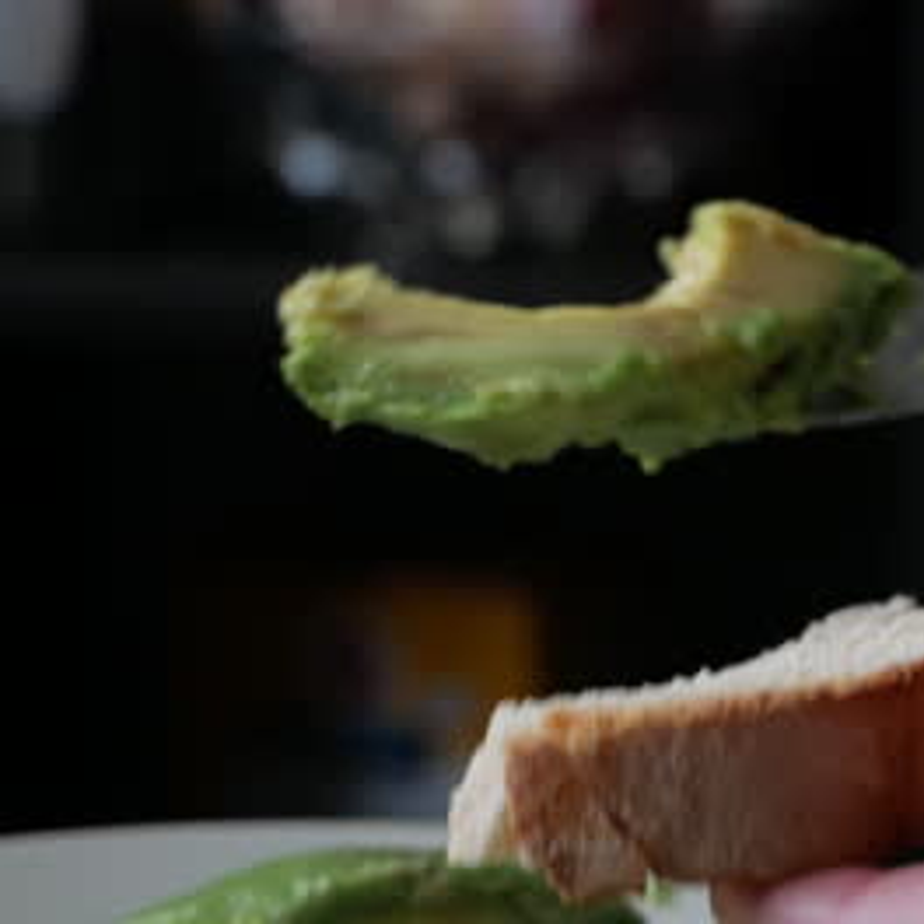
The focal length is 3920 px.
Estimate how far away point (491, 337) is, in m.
0.43
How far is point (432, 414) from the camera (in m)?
0.42
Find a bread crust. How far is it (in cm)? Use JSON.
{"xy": [915, 740], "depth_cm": 39.0}
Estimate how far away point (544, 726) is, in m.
0.38
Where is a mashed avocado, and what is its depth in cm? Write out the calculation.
Pixel: (603, 358)
Opposite edges: (288, 379), (904, 302)
Size in the image = sqrt((904 - 288)**2 + (379 - 302)**2) = 621 px
Physical size ~ 6.8 cm
Distance = focal length * physical size / size in the image = 3920 * 6.8 / 621 = 42.9 cm
